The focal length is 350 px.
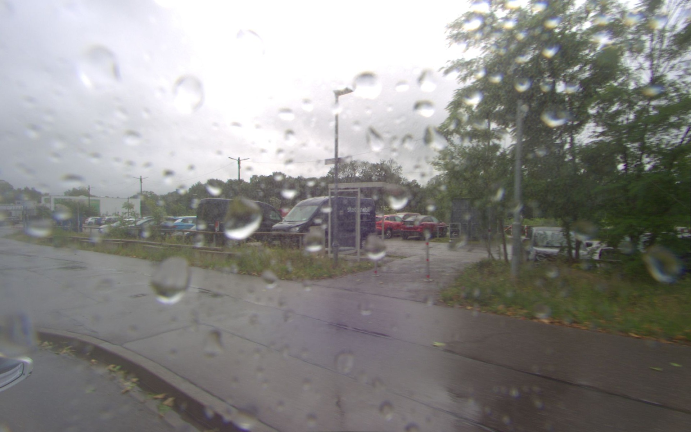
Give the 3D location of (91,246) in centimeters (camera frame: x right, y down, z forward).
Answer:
(-1194, 109, 1658)

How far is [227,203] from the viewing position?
1723 cm

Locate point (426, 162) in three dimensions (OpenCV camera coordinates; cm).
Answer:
(269, -194, 1183)

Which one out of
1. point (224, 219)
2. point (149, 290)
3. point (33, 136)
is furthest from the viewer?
point (224, 219)

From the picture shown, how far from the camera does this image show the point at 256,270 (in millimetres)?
8551

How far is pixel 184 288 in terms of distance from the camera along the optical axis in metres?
6.76

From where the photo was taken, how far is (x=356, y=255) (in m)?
13.7

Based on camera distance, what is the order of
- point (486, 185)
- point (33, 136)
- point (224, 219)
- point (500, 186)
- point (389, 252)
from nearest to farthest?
1. point (33, 136)
2. point (500, 186)
3. point (486, 185)
4. point (389, 252)
5. point (224, 219)

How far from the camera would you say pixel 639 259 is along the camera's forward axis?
256 inches

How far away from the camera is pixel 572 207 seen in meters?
7.93

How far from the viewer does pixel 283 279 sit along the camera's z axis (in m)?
7.65

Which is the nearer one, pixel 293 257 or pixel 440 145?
pixel 293 257

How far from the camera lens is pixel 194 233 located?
15.6 metres

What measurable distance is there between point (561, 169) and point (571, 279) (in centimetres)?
303

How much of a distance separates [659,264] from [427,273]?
15.4ft

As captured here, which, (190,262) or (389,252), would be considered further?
(389,252)

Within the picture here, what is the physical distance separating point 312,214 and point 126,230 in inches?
513

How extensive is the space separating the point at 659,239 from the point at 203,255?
1149 cm

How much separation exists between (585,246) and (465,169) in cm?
339

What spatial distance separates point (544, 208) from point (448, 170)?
2667mm

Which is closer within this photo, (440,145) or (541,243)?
(541,243)

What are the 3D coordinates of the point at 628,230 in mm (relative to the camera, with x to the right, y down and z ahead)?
(5376, 150, 6717)

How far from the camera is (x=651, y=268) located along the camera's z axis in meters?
7.23
